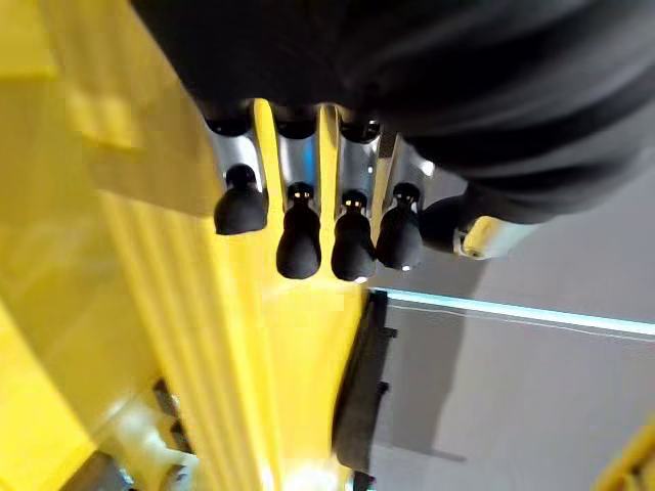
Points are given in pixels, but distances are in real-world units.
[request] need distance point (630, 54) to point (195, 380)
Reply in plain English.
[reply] Around 178 millimetres, point to point.
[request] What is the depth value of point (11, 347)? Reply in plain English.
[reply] The camera is 432 millimetres from point (11, 347).
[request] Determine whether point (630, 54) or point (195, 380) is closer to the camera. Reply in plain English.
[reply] Point (630, 54) is nearer the lens.
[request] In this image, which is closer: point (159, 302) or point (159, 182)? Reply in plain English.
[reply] That would be point (159, 182).
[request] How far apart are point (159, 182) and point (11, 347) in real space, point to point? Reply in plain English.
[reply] It comes to 516 millimetres.
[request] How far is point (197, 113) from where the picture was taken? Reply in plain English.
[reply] Close to 95 millimetres.
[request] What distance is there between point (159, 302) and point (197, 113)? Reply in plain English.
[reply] Best guess: 84 millimetres.
